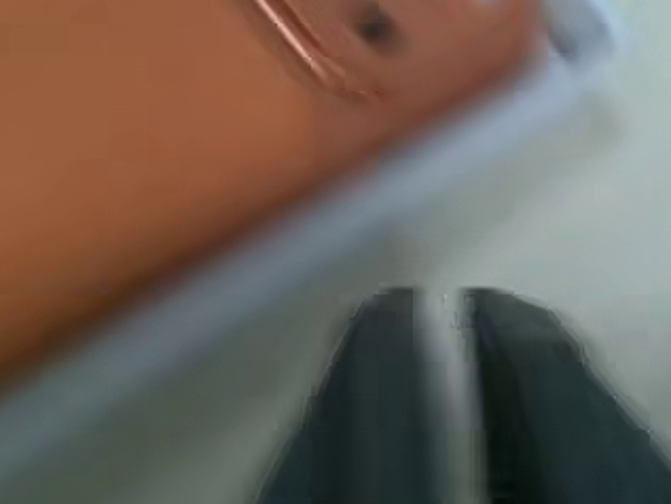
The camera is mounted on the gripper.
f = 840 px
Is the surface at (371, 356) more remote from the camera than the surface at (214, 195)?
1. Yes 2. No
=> 2
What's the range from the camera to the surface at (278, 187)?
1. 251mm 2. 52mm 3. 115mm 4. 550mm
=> 3
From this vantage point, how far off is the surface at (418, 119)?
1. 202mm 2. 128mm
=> 2
